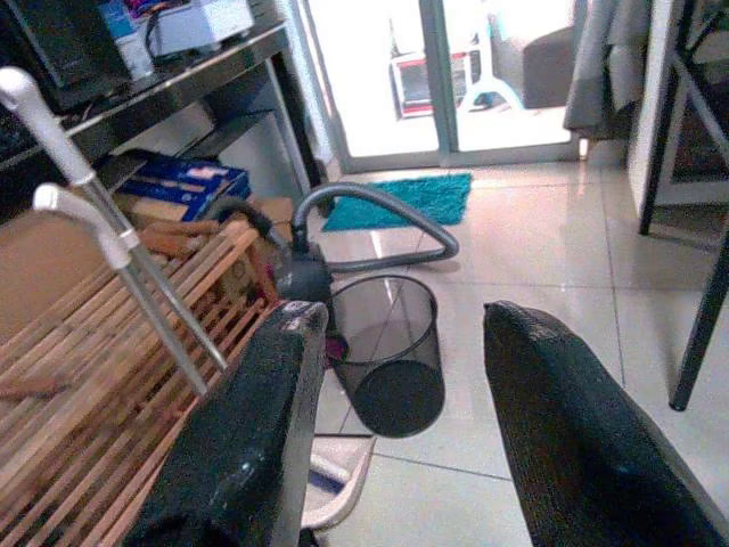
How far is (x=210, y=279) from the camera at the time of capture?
772 millimetres

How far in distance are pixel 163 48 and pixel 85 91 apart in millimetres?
397

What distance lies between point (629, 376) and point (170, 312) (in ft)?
2.749

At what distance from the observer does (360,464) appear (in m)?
0.889

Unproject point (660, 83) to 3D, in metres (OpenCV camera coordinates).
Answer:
(0.655, -0.426, 1.032)

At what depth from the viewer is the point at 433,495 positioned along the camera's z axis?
823 mm

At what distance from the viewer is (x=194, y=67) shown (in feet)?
3.384

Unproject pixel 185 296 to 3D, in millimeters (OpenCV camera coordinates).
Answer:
(-289, 36, 737)

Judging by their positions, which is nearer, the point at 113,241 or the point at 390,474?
the point at 113,241

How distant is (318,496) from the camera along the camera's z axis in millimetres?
858

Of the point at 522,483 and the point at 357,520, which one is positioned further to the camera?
the point at 357,520

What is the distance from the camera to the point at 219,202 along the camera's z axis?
0.995 m

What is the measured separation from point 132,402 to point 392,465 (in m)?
0.482

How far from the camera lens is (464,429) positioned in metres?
0.904

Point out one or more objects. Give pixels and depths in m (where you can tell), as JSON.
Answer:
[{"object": "black mesh wastebasket", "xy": [392, 358]}, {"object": "vacuum cleaner", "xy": [300, 274], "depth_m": 0.994}]

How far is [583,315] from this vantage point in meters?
1.043

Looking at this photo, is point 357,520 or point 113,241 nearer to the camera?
point 113,241

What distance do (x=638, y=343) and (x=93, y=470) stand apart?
1.025 m
